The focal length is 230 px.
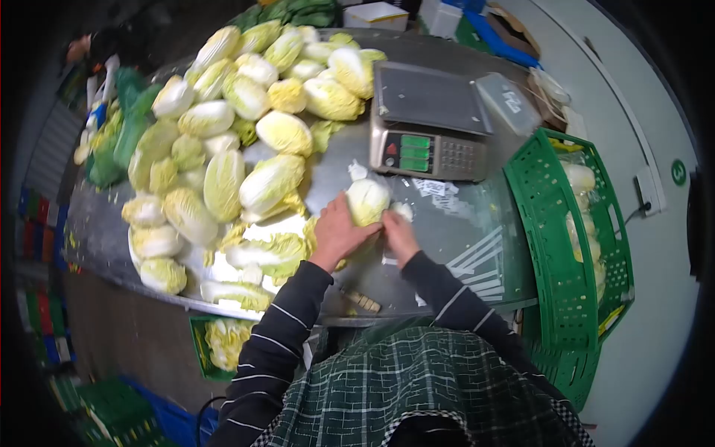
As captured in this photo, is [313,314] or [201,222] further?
[201,222]

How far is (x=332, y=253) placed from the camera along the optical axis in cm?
37.5

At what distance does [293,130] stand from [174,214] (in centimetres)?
35.1

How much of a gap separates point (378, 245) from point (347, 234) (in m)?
0.16

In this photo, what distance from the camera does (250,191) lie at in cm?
46.8

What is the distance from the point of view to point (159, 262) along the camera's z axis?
409 mm

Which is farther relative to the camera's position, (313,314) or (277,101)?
(277,101)

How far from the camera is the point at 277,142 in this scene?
50.5 cm

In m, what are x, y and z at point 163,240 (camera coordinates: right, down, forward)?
(-0.516, 0.045, 0.448)

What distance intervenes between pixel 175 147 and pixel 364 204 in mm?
519

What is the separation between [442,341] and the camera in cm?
24.8

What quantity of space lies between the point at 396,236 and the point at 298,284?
0.612 ft

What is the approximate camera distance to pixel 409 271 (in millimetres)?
398

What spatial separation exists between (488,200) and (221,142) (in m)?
0.77

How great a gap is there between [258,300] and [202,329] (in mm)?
884

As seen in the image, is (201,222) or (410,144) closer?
(201,222)

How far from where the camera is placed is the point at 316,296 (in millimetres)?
347

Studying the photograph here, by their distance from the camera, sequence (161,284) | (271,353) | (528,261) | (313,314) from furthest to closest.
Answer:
(528,261)
(161,284)
(313,314)
(271,353)

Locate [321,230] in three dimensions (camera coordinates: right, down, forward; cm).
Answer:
(-6.4, 1.1, 41.2)

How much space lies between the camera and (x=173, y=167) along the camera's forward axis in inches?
16.77

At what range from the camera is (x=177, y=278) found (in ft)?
1.39

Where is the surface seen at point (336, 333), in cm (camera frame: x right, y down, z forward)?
(-5.2, 27.6, 53.3)

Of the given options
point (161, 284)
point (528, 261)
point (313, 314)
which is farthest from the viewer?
point (528, 261)
